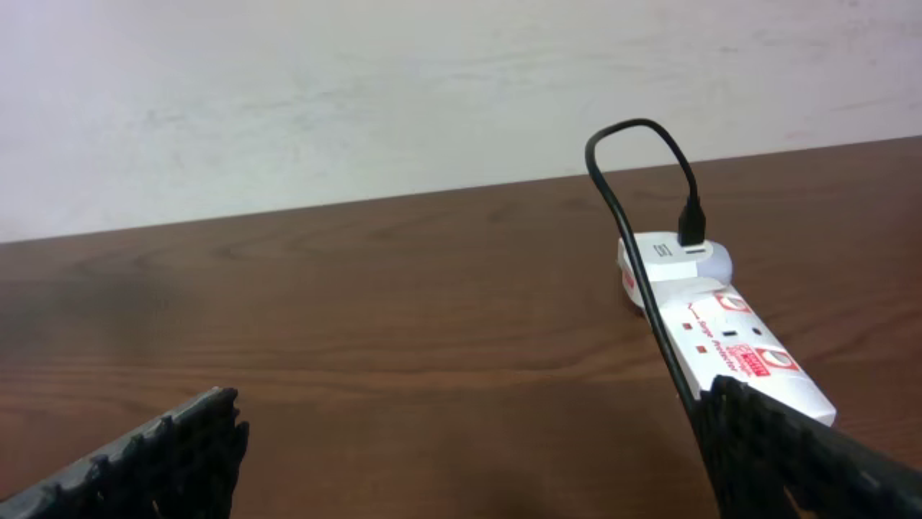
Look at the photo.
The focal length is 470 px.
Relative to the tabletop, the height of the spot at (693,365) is 2 cm.
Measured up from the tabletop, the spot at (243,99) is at 15 cm.
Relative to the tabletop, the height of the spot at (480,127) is 7 cm.
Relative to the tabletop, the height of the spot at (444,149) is 5 cm.
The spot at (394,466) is 0 cm above the tabletop.
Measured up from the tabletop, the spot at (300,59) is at 18 cm.
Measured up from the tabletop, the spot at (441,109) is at 10 cm.
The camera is 25 cm above the tabletop.
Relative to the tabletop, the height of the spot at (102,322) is 0 cm.
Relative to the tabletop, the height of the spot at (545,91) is 11 cm.
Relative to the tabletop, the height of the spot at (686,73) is 11 cm.
